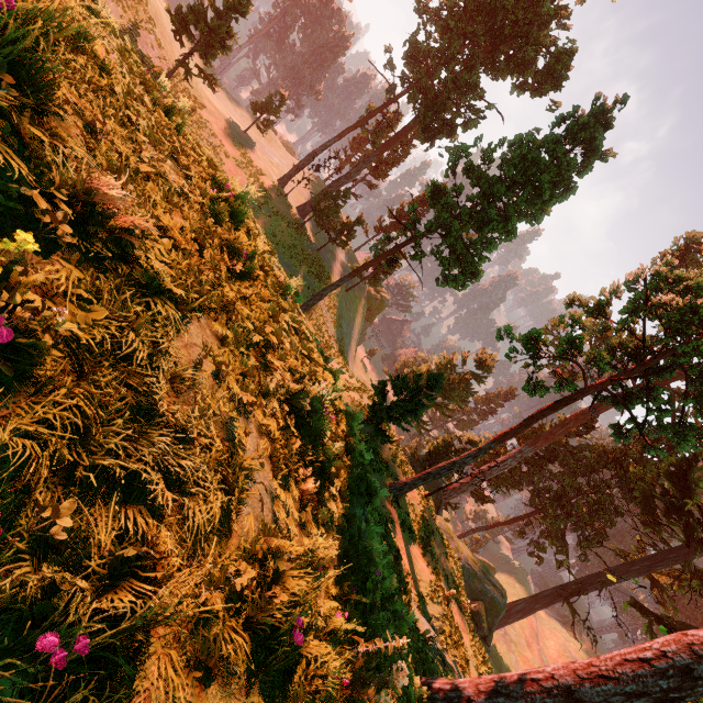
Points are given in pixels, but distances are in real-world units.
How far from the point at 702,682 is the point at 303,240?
3553 cm

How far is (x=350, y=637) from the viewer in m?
3.93

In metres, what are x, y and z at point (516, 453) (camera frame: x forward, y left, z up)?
(36.31, -17.08, -10.50)

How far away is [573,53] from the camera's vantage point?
27.8 metres

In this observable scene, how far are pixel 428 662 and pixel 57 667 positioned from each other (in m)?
12.7

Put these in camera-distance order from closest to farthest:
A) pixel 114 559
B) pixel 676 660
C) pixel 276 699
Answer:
1. pixel 114 559
2. pixel 276 699
3. pixel 676 660

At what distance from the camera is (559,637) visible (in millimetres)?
62344

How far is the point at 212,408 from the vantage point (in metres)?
2.34

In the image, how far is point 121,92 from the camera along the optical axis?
113 inches

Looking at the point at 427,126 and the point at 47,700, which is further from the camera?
the point at 427,126

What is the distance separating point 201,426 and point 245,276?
221cm

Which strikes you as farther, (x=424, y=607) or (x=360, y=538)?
(x=424, y=607)

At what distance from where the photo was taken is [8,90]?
146 cm

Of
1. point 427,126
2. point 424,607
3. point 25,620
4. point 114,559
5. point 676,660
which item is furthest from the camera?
point 427,126

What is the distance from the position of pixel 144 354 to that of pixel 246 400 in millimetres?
1173

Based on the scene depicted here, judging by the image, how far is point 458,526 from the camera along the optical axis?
70438mm

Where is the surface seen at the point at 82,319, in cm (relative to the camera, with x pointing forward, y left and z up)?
(160, 122, 15)

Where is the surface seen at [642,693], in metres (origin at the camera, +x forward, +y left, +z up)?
(6.62, -5.48, -6.45)

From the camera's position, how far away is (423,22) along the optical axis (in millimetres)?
31719

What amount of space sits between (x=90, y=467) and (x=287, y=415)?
8.02 ft

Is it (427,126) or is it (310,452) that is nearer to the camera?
(310,452)

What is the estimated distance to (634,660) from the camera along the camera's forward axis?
691 centimetres

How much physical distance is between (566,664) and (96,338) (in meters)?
10.7
